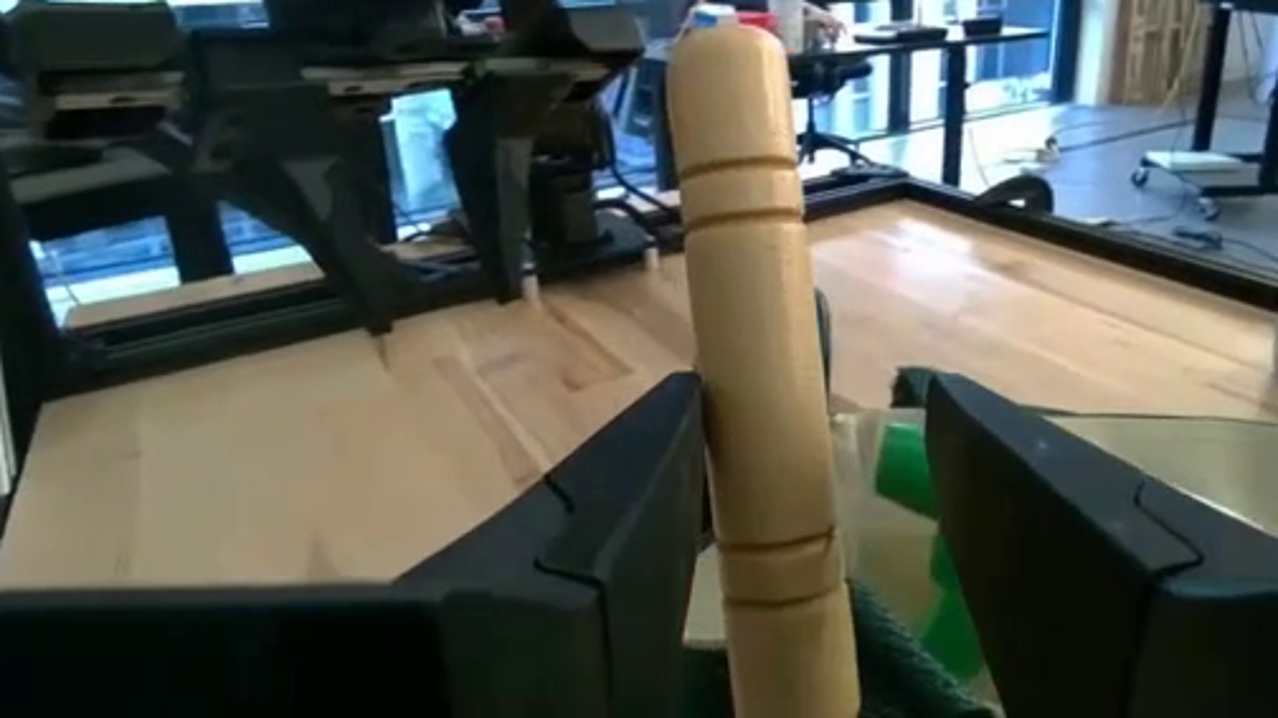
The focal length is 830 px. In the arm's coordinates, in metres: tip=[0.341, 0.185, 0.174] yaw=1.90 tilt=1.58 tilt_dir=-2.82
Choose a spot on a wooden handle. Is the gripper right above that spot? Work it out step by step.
Wooden handle: pixel (789, 625)
Spot straight below the gripper: (827, 402)
Offset right in the image ~ -0.008 m
Offset up in the image ~ -0.016 m
Image right, in the arm's axes = (cos(yaw), sin(yaw)) = (cos(1.90), sin(1.90)) = (-0.323, 0.946)
Image up, in the arm's axes = (-sin(yaw), cos(yaw)) = (-0.946, -0.323)
Move = offset right * image right + offset up * image up = -0.008 * (-0.323, 0.946) + (-0.016) * (-0.946, -0.323) = (0.018, -0.002) m
Target = tip + move = (0.341, 0.185) + (0.018, -0.002) = (0.359, 0.183) m
Length of the move = sqrt(0.018**2 + (-0.002)**2) = 0.018 m
Lined up (within 0.02 m)? 0.018 < 0.02, so yes
